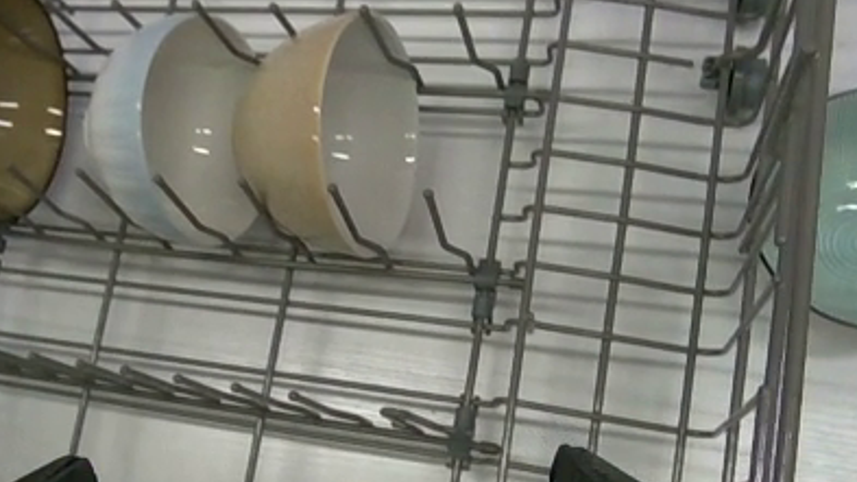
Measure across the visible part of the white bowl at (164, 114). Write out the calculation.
Actual size ≈ 10.7 cm
Edges: (170, 16), (170, 241)
Size in pixels = 241 - 16 = 225 px
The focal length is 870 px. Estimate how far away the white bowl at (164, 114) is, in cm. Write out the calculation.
Distance = focal length × actual size / size in pixels = 870 × 10.7 / 225 = 41.4 cm
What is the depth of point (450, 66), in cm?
47.6
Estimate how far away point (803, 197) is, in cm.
21.3
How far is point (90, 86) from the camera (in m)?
0.539
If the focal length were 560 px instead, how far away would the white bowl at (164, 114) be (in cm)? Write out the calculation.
Distance = focal length × actual size / size in pixels = 560 × 10.7 / 225 = 26.6 cm
